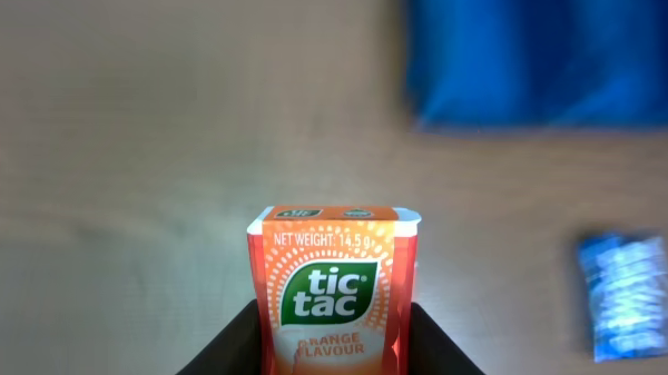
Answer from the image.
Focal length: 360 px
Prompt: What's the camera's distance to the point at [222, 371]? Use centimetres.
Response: Depth: 6.4 cm.

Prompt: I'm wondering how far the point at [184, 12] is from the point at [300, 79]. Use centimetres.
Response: Best guess: 9.4 cm.

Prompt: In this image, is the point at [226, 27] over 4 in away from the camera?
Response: yes

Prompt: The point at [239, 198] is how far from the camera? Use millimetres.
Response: That's 229 mm.

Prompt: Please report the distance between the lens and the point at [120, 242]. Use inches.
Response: It's 8.6 in away.

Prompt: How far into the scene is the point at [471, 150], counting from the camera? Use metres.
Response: The point at [471, 150] sits about 0.245 m away.

